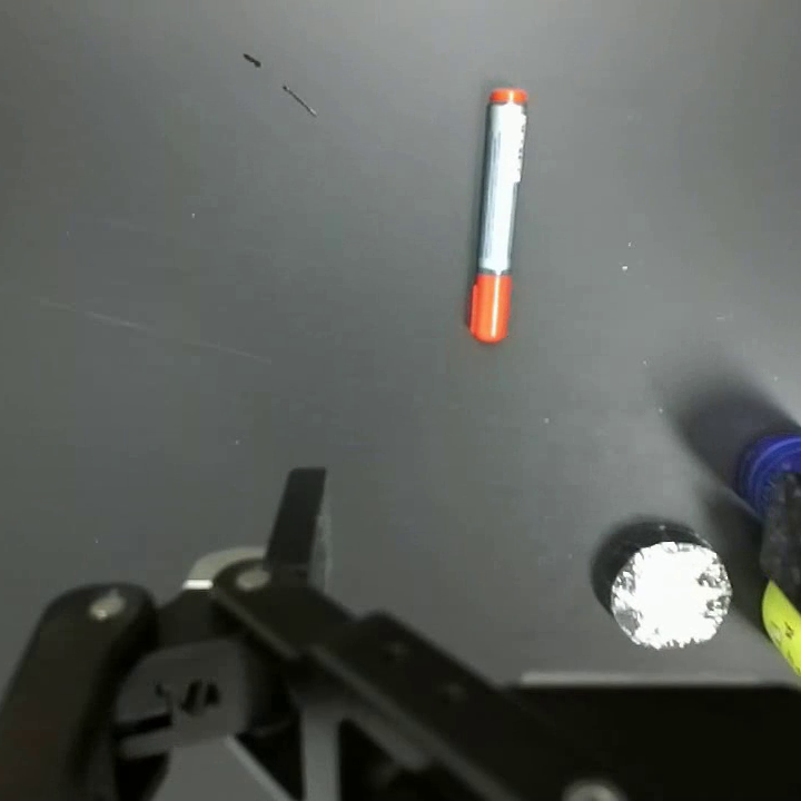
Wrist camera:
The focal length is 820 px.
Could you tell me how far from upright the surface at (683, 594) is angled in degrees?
87
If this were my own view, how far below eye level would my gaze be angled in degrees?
73
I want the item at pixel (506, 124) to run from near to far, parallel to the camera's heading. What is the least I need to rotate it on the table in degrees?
1
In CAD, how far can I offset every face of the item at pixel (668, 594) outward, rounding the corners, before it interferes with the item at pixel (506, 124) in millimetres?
152
